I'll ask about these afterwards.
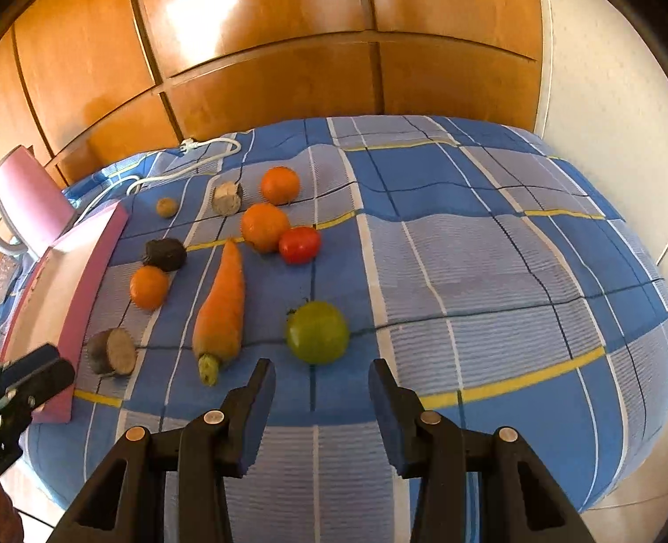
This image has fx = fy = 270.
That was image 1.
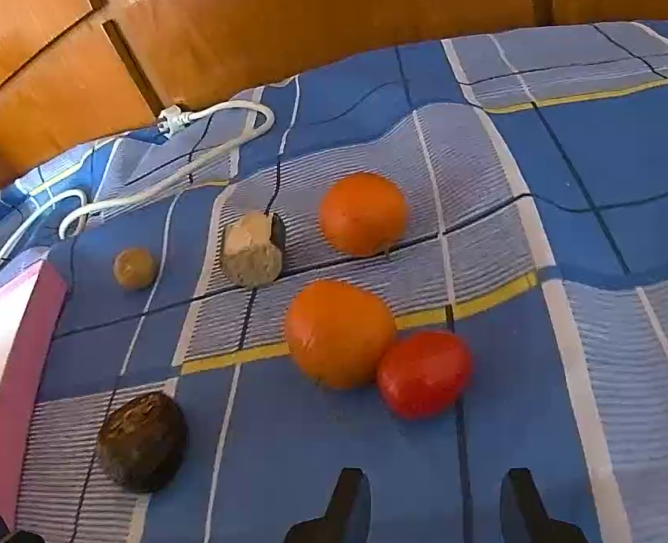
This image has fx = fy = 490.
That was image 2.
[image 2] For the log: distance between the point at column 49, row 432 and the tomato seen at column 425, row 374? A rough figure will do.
approx. 215 mm
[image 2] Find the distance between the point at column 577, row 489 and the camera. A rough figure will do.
approx. 111 mm
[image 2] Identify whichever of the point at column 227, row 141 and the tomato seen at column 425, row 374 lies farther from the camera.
the point at column 227, row 141
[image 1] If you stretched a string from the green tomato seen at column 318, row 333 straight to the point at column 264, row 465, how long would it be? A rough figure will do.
approx. 74 mm
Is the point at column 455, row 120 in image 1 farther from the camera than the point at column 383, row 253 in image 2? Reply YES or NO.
YES
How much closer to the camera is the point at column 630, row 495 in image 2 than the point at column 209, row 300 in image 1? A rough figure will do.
56 mm
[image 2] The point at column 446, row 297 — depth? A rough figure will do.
approx. 188 mm
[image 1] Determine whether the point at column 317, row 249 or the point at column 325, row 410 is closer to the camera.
the point at column 325, row 410
